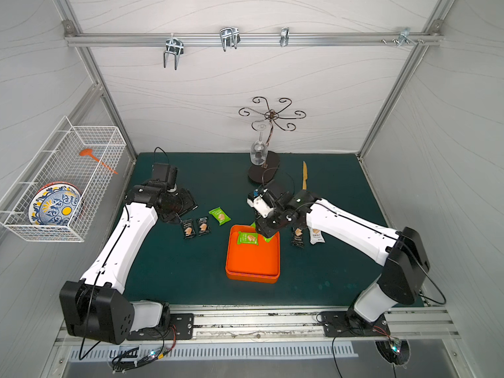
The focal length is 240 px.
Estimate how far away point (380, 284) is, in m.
0.482
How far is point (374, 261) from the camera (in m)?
0.489
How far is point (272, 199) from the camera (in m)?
0.652
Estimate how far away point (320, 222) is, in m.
0.544
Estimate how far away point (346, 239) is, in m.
0.516
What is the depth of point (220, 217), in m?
0.990
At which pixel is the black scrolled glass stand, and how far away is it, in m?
(263, 174), 1.162 m
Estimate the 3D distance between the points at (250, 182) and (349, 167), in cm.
50.4
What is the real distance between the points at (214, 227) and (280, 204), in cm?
43.1
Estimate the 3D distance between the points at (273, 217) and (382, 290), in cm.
30.6
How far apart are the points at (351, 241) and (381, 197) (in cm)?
75.8
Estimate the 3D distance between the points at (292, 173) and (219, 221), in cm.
42.8
